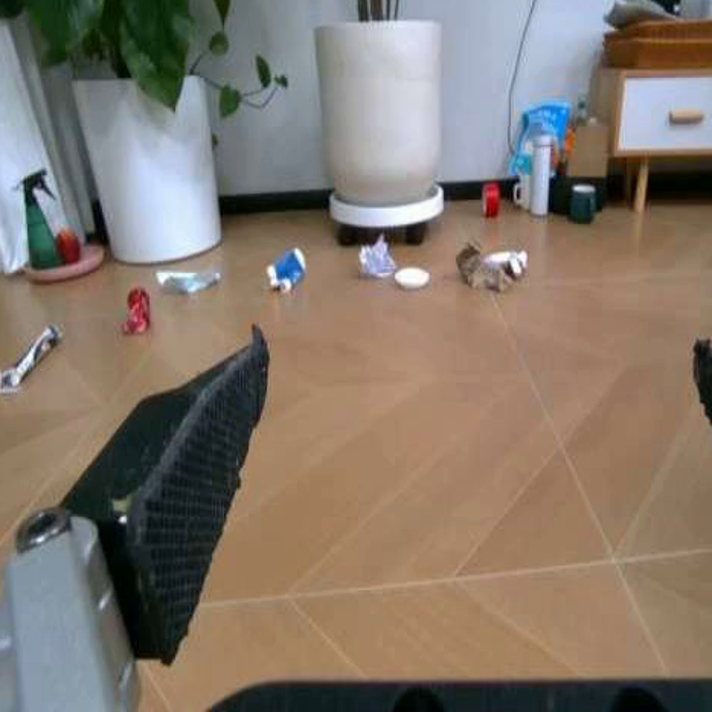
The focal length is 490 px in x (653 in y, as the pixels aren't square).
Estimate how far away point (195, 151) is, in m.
1.556
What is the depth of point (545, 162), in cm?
181.2
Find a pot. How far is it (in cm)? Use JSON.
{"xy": [380, 110], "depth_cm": 146.6}
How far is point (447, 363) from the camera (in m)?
1.009
